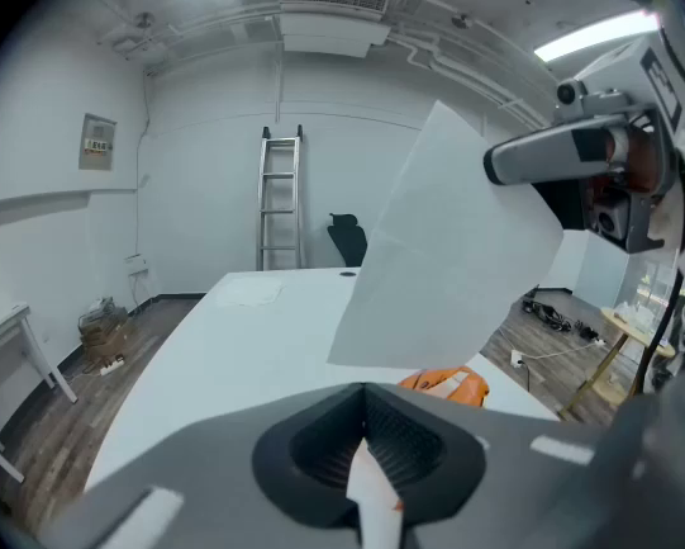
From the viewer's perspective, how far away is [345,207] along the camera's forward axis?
1974mm

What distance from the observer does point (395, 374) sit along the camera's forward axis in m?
0.25

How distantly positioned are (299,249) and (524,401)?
1.82 meters

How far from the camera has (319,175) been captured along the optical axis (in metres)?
1.86

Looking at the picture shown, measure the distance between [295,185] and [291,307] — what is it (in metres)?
1.55

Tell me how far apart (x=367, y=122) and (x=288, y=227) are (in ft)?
4.55

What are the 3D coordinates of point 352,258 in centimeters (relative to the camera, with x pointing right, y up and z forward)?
(8.9, 14.9, 170.4)

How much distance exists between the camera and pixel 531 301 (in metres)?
1.91

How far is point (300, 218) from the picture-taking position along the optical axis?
195.8cm

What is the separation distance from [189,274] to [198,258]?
247mm

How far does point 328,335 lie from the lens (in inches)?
13.73

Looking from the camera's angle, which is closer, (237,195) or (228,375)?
(228,375)

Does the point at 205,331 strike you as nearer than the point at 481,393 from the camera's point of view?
No

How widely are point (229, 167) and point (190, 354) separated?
208.4 centimetres

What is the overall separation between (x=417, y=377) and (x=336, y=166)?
81.86 inches

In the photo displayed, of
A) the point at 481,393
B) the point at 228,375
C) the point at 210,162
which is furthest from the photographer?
the point at 210,162

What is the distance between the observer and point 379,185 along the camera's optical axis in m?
1.94

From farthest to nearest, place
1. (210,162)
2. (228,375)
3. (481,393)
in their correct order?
(210,162) → (228,375) → (481,393)

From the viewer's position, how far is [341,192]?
6.320ft

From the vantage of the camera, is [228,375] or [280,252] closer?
[228,375]

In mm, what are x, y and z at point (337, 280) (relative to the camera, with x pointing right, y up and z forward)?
(-18, -21, 643)

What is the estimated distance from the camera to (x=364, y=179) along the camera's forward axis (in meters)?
1.91

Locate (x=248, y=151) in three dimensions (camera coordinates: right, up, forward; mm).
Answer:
(-951, 1242, 1692)
